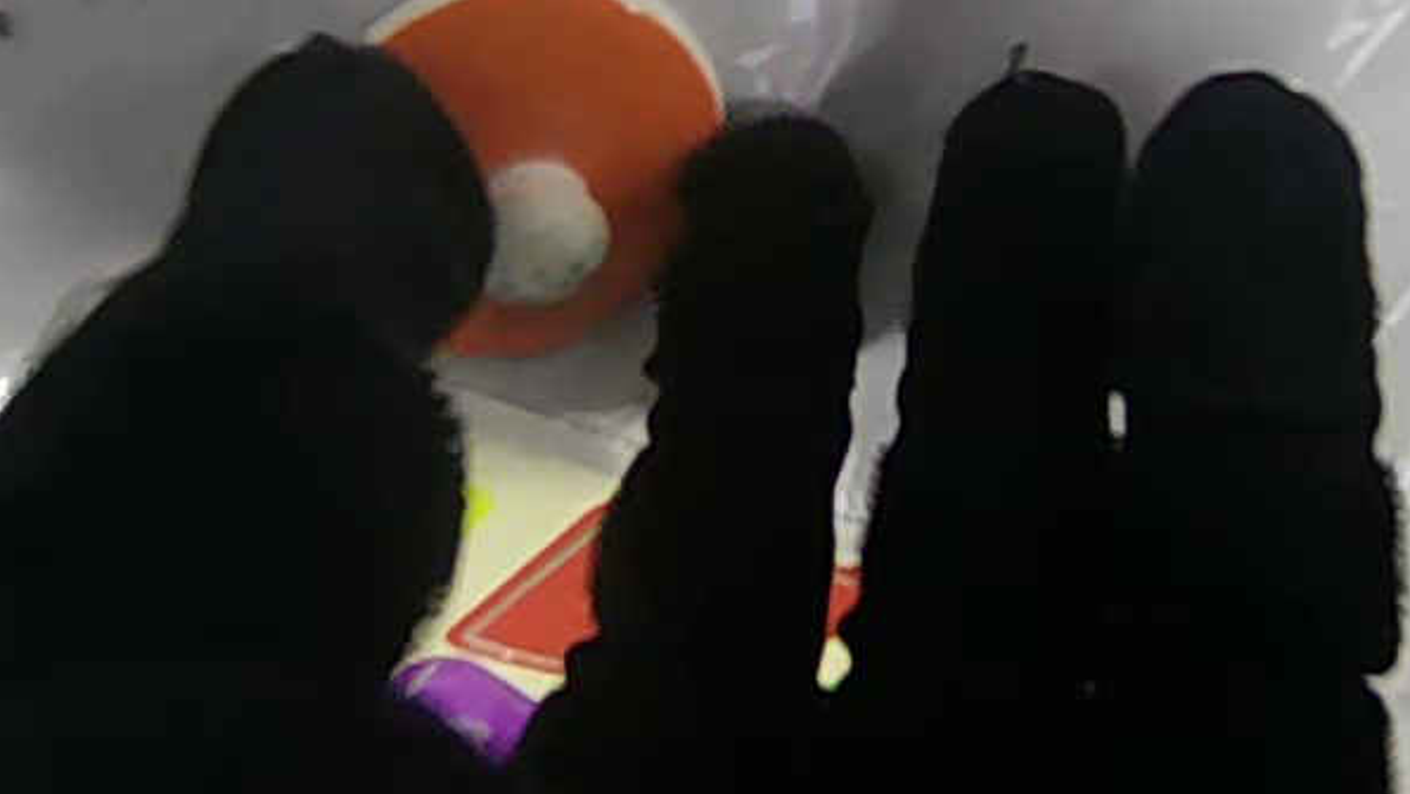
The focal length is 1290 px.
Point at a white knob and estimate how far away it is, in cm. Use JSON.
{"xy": [553, 228], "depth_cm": 11.8}
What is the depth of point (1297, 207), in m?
0.101
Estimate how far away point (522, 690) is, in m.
0.199
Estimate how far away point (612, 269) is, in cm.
12.8
